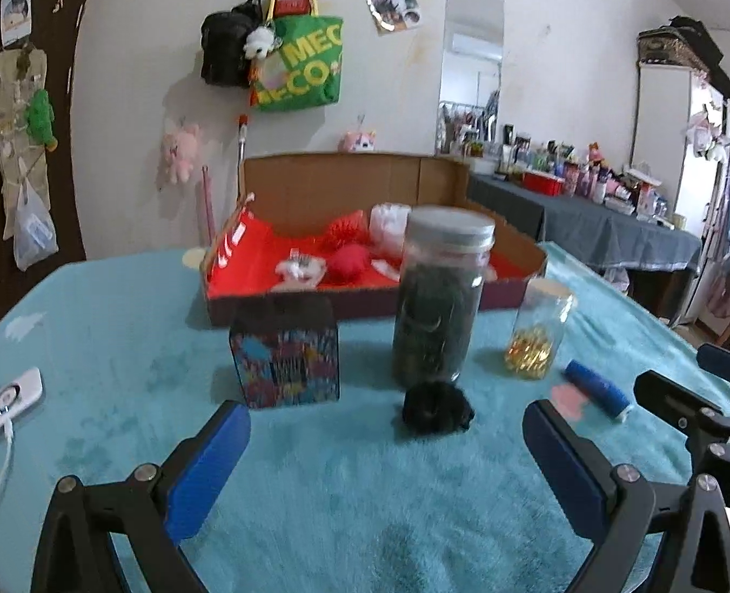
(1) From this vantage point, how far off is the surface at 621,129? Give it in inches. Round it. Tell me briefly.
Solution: Seen from the camera, the surface at 621,129 lies at a depth of 53 inches.
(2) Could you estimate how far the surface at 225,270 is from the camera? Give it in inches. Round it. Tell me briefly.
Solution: Looking through the camera, the surface at 225,270 is about 14 inches away.
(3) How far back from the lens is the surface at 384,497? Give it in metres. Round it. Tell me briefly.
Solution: The range from the camera to the surface at 384,497 is 0.16 metres.
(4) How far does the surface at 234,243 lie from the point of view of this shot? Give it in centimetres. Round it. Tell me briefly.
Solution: Relative to the camera, the surface at 234,243 sits at a depth of 40 centimetres.
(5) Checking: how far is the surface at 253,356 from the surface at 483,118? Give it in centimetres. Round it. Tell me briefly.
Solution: The real-world distance between the surface at 253,356 and the surface at 483,118 is approximately 151 centimetres.
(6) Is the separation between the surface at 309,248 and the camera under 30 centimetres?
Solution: no
